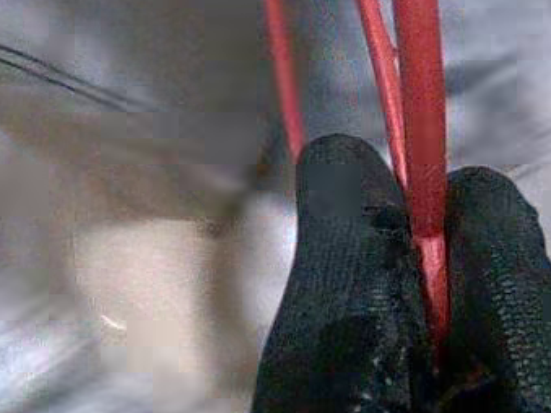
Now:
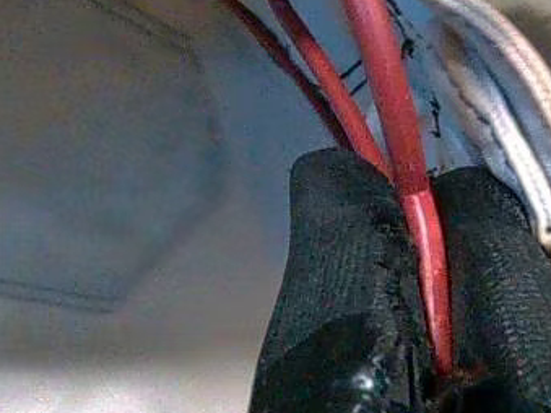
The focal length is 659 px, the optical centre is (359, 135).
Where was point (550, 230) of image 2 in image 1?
moved
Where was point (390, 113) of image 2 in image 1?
moved
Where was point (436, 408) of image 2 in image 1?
on the gripper
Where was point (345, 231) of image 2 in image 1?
on the gripper
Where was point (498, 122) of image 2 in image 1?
moved
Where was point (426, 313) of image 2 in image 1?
on the gripper
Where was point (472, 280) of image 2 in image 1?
on the gripper
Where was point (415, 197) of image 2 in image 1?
moved
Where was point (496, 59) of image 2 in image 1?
moved
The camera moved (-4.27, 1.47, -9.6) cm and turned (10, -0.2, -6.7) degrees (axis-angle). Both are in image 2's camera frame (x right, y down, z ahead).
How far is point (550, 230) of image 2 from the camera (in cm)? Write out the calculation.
In image 1: it moved, so can't triangulate
Depth ≈ 7.8 cm
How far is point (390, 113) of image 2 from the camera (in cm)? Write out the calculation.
In image 1: it moved, so can't triangulate
Depth ≈ 7.7 cm
